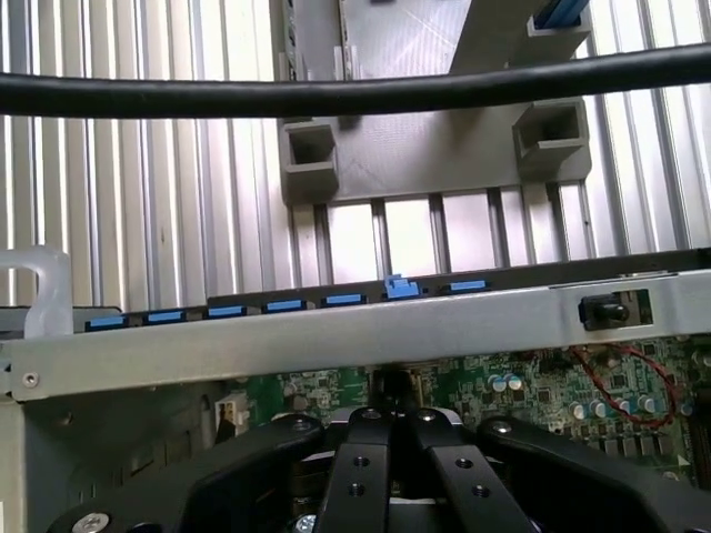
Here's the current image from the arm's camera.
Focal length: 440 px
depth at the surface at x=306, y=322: 4.8 in
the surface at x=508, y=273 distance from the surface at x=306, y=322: 7.4 in
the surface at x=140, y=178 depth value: 12.2 in
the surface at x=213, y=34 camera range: 12.4 in
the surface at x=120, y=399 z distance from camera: 6.9 in
